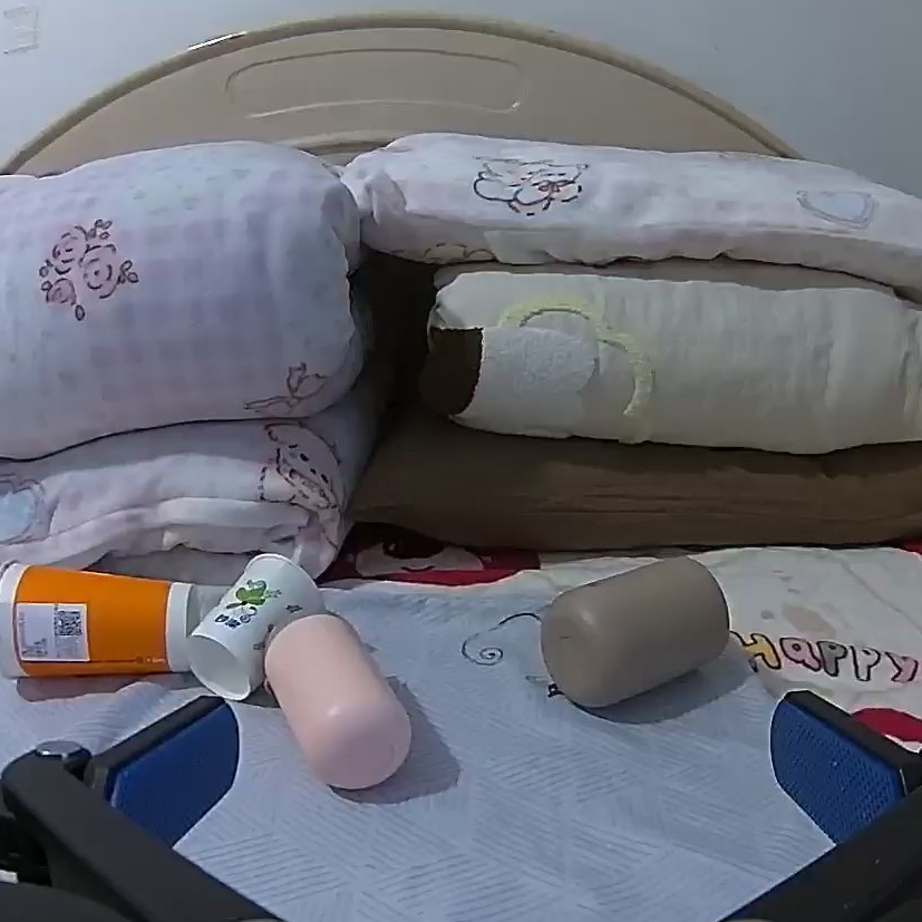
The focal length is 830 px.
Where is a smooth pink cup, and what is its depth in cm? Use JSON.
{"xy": [347, 718], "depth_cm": 42.5}
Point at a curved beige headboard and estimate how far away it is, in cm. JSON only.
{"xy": [329, 85], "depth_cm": 100.8}
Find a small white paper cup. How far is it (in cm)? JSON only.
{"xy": [273, 593], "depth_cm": 52.6}
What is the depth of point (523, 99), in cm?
102.0
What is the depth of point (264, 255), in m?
0.576
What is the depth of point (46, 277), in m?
0.551
